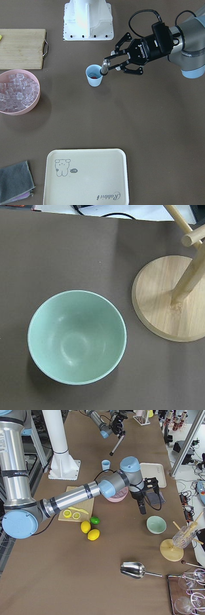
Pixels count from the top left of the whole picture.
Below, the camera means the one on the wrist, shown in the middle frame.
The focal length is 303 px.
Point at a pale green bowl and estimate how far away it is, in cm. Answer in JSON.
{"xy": [76, 337], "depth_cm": 45.6}
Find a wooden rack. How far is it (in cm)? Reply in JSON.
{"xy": [179, 296], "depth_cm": 46.4}
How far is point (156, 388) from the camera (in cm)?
44.5
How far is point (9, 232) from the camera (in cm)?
53.6
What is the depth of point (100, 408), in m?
0.43
